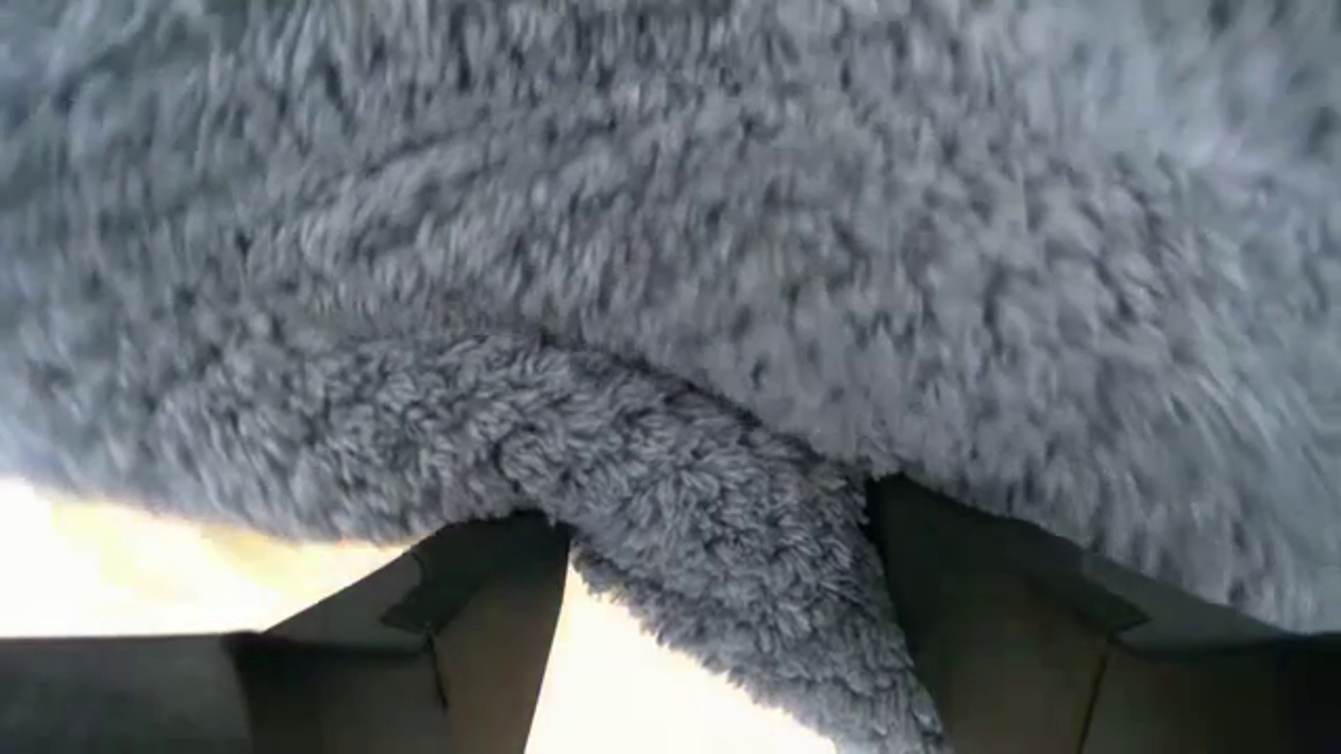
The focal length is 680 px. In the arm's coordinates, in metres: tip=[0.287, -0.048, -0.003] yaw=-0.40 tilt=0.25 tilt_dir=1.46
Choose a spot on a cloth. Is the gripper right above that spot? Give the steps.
Cloth: pixel (635, 264)
Spot straight below the gripper: (733, 494)
Error right in the picture ≈ -0.014 m
Error up in the picture ≈ 0.035 m
Picture right, in the arm's axes = (cos(yaw), sin(yaw)) = (cos(-0.40), sin(-0.40)) = (0.921, -0.389)
Picture up, in the arm's axes = (-sin(yaw), cos(yaw)) = (0.389, 0.921)
Move = error right * picture right + error up * picture up = -0.014 * (0.921, -0.389) + 0.035 * (0.389, 0.921) = (0.001, 0.038) m
New position = tip + move = (0.287, -0.048) + (0.001, 0.038) = (0.288, -0.010) m
Length of the move = sqrt(0.001^2 + 0.038^2) = 0.038 m
Lined up (within 0.02 m)? 0.038 >= 0.02, so no
